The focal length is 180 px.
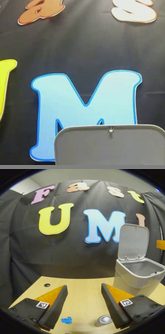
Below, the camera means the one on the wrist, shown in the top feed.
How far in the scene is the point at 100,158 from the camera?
9.79 inches

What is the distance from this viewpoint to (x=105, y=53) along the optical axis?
588 millimetres

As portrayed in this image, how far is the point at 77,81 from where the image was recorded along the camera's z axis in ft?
1.820

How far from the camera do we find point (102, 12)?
68.7cm

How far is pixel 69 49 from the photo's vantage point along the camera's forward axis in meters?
0.615

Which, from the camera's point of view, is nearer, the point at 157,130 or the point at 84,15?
the point at 157,130

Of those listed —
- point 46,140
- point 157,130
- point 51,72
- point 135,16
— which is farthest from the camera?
point 135,16

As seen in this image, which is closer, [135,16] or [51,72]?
[51,72]

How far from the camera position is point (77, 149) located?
0.847 ft

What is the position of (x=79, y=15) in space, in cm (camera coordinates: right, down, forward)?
(-2.8, -32.6, 69.2)

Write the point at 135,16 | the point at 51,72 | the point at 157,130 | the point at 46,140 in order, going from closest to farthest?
the point at 157,130 → the point at 46,140 → the point at 51,72 → the point at 135,16

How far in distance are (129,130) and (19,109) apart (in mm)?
418

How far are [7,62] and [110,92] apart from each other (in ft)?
1.344

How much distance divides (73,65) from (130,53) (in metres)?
0.192

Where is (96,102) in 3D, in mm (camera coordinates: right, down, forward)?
(43, 67, 512)

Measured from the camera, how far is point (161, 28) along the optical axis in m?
0.618

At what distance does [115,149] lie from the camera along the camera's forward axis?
24.6 centimetres

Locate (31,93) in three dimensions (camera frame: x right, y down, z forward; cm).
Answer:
(-17.1, 3.4, 56.8)

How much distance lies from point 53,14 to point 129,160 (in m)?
0.716

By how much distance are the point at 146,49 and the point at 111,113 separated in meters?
0.287

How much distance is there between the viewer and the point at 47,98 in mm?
543

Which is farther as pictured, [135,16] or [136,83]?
[135,16]

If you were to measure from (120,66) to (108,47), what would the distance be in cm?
9.6
